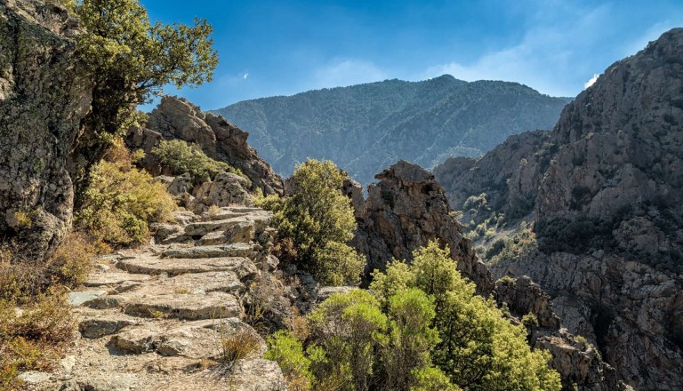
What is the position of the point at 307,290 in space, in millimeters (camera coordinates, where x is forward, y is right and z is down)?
(16125, -1516, 4194)

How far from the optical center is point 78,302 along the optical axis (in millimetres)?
7926

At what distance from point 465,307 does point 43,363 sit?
16063 millimetres

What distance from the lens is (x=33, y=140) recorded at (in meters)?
8.83

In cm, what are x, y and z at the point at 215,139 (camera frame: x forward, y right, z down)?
(5006, -1730, -764)

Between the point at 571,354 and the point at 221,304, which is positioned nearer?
the point at 221,304

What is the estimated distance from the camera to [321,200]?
22.7 metres

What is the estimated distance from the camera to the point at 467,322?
57.5ft

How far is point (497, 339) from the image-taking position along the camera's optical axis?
57.2 feet

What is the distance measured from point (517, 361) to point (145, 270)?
16.6 metres

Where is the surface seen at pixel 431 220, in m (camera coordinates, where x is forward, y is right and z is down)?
(48.28, 11.97, 3.36)

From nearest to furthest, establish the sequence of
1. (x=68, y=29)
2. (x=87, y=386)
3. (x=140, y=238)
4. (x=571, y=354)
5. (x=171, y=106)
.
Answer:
(x=87, y=386) < (x=68, y=29) < (x=140, y=238) < (x=571, y=354) < (x=171, y=106)

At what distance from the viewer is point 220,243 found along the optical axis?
557 inches

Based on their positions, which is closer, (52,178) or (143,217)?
(52,178)

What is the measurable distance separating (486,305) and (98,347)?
19.9 meters

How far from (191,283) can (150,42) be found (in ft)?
27.7

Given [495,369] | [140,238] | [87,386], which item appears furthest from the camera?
[495,369]

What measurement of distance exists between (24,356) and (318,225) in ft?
51.8

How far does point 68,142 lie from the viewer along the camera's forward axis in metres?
10.1

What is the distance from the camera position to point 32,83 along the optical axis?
9.07m

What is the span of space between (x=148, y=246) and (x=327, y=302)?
723 centimetres

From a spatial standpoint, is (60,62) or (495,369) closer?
(60,62)

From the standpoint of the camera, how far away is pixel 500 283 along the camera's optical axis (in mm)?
54688
